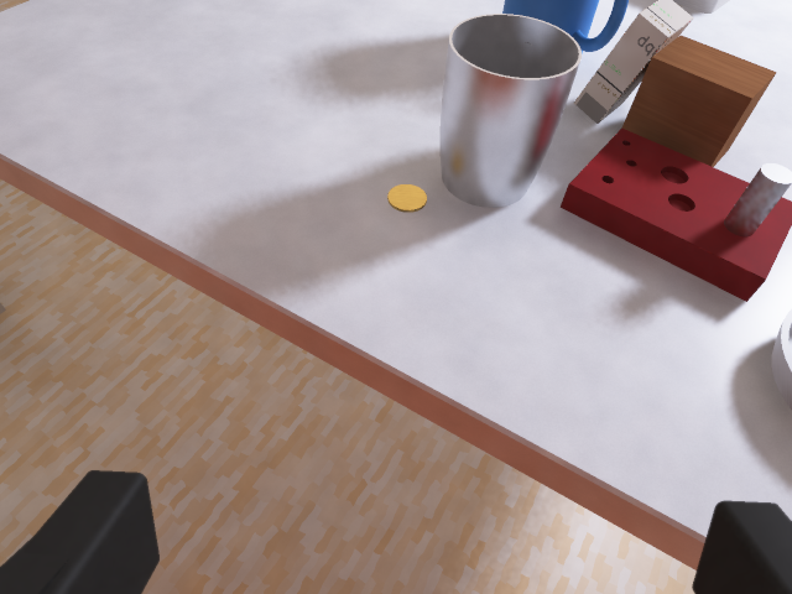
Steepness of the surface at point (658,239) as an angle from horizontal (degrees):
90
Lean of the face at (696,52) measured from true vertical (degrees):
90
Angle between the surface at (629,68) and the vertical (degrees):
0
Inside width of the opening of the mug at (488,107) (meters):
0.069
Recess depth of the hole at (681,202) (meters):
0.005
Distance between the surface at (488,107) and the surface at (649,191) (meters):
0.123
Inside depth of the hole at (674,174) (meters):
0.005
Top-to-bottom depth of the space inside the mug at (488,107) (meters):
0.085
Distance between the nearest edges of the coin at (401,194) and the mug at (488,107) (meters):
0.016
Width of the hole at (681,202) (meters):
0.016
